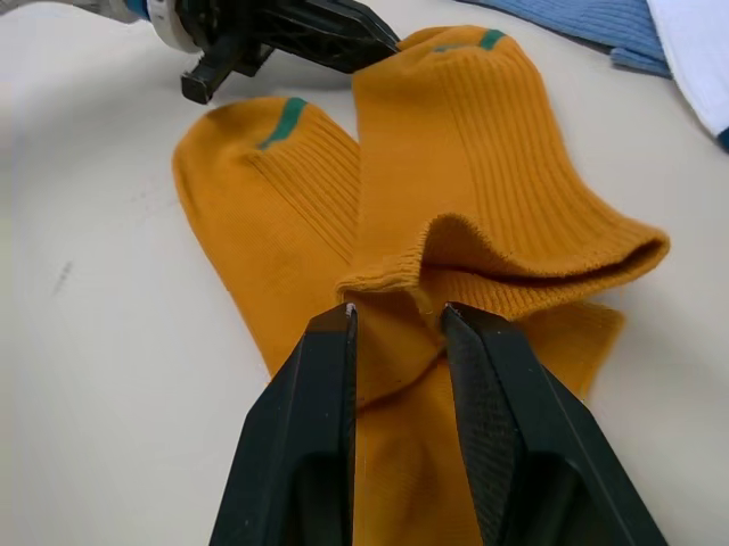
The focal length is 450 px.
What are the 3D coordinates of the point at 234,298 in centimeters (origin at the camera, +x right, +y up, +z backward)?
(-4.6, -0.9, -15.8)

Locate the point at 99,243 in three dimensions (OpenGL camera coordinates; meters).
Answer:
(-0.117, 0.013, -0.194)

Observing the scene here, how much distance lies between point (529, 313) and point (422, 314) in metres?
0.03

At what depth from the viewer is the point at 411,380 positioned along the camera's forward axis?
0.386 ft

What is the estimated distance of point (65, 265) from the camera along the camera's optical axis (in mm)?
191

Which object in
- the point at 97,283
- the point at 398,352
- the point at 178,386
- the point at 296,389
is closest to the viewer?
the point at 296,389

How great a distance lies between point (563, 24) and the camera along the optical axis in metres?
0.22

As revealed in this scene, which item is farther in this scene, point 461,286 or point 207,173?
point 207,173

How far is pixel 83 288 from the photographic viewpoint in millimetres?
180

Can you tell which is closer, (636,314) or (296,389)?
(296,389)

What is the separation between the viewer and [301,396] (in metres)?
0.07

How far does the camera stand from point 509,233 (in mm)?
148

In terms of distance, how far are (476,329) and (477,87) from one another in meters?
0.14

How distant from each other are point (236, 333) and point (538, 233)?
106mm

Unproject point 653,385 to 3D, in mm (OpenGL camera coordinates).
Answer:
(76, -30, -116)

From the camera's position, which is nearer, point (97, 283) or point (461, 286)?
point (461, 286)

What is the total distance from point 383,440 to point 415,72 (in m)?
0.16

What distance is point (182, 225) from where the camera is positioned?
7.53 inches

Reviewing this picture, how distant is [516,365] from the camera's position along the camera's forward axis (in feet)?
0.23

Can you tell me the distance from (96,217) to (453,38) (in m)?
0.19

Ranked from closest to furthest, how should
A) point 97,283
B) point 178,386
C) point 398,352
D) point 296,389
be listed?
point 296,389 < point 398,352 < point 178,386 < point 97,283

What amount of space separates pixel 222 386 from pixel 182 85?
0.14 metres

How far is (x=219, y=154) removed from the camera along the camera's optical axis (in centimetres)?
20.7
